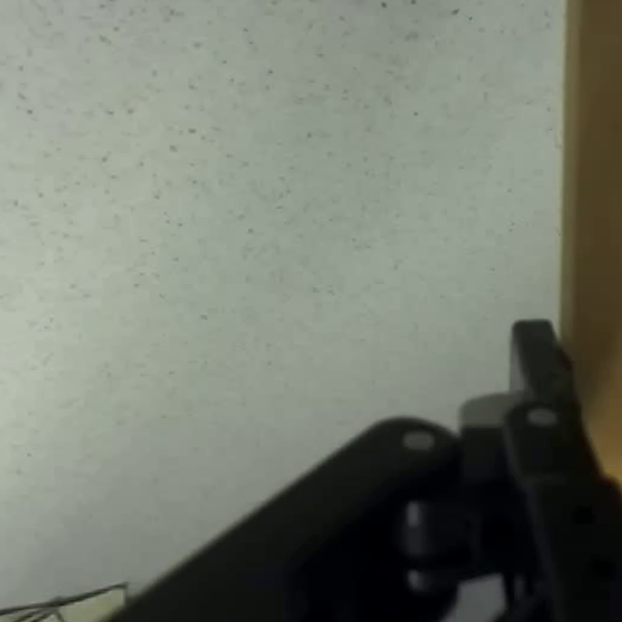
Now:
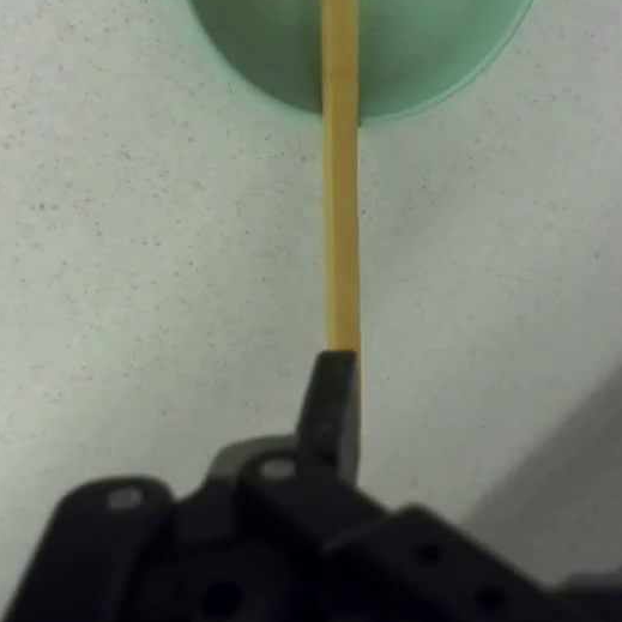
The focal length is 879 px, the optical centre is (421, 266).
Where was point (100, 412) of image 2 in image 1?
[107, 342]
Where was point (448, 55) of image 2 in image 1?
out of view
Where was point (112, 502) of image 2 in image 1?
on the gripper
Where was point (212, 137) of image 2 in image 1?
out of view
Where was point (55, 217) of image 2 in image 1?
out of view
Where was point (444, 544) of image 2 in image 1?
on the gripper
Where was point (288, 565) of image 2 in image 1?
on the gripper
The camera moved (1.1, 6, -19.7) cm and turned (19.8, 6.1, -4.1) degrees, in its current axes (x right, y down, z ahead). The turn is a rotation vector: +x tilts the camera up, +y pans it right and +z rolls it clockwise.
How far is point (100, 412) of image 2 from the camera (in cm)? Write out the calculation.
Same point in image 1: (107, 342)
Lens distortion: small
Without the rotation = (107, 342) rotated by (-19.8, -6.1, 4.1) degrees = (-57, 652)
Shift in y = 652 - 412 = 240 px
Pixels from centre = 652 - 266 = 386 px
Depth = (focal length · move down - pixels from centre · move ahead) / shift = (879 · 6 - 386 · (-19.7)) / 240 = (5274 - (-7604.2)) / 240 = 12878.2 / 240 = 53.7 cm
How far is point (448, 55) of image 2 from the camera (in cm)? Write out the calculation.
Same point in image 1: out of view, so can't triangulate
Depth ≈ 44.3 cm
